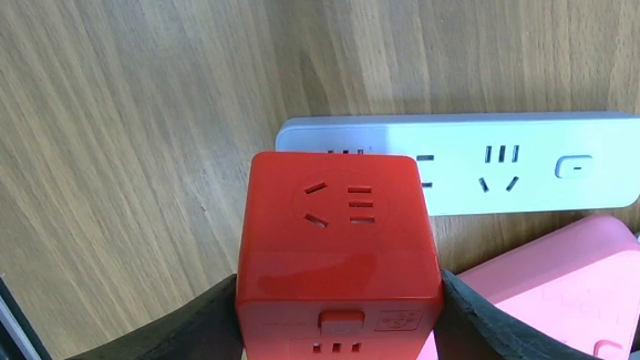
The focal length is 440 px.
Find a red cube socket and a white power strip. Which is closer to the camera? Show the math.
Red cube socket: pixel (338, 259), depth ≈ 12.5 cm
White power strip: pixel (476, 166), depth ≈ 19.7 cm
Compare the depths: 12.5 < 19.7
Closer to the camera: red cube socket
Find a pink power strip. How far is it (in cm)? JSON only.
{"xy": [554, 288], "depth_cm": 20.9}
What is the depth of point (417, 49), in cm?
19.9
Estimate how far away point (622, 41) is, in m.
0.207
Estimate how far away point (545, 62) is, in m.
0.207
